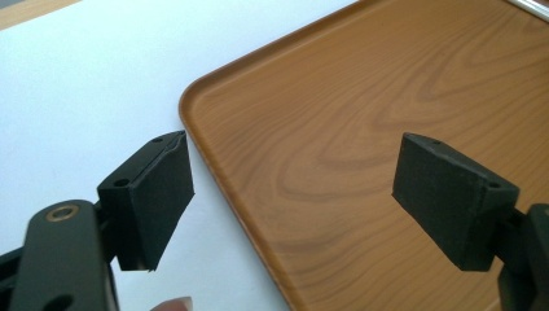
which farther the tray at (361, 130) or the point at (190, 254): tray at (361, 130)
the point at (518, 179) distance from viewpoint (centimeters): 19.8
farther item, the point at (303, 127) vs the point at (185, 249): point at (303, 127)
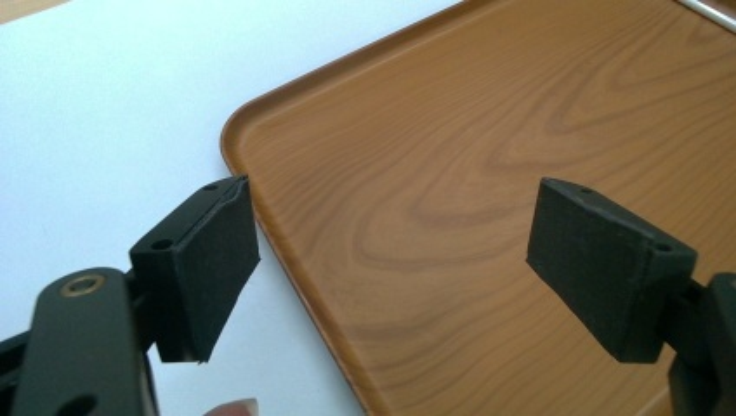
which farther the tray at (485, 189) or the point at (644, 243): tray at (485, 189)
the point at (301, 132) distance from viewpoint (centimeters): 24.4
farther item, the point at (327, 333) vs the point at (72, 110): point at (72, 110)
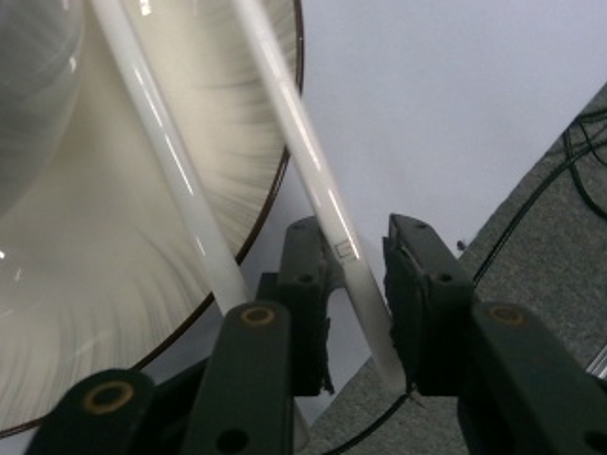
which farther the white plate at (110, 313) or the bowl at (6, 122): white plate
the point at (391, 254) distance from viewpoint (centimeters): 9.1
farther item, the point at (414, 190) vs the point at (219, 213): point at (414, 190)
